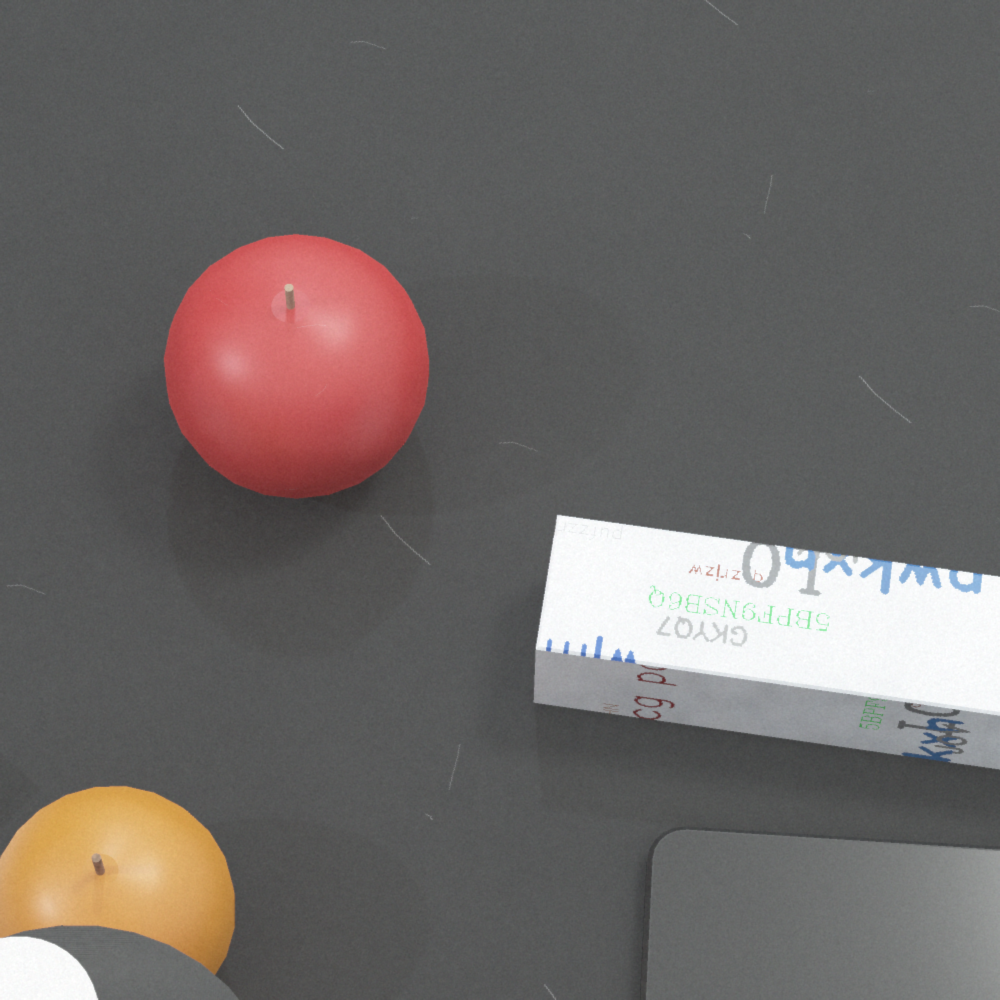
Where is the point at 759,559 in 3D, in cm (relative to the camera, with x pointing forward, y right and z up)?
(90.5, 7.3, -1.7)

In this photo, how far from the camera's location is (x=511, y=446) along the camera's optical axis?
3.169ft

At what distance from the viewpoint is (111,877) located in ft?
2.754

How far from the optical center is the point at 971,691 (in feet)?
2.913

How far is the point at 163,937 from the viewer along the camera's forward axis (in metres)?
0.840

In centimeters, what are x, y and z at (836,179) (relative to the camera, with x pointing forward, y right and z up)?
(100.9, 10.6, 10.1)

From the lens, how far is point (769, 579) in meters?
0.903

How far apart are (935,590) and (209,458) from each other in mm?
212

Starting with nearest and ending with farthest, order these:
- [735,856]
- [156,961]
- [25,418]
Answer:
[156,961] < [735,856] < [25,418]

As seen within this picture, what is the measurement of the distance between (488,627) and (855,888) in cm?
13.3

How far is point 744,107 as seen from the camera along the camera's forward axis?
102.1 cm

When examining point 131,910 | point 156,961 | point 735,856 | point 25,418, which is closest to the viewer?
point 156,961

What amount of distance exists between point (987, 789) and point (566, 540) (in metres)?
0.141

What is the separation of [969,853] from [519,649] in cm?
14.3

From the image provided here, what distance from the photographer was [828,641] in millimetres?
894

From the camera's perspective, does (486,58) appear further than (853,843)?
Yes

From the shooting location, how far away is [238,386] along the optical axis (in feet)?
2.962

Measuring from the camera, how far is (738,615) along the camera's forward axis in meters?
0.898

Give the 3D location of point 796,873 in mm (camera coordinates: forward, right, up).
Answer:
(897, 83, -105)

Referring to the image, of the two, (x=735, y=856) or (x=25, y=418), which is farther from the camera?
(x=25, y=418)

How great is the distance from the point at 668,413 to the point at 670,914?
16.3 cm

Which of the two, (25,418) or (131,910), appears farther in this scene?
(25,418)

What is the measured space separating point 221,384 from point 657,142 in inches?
7.38
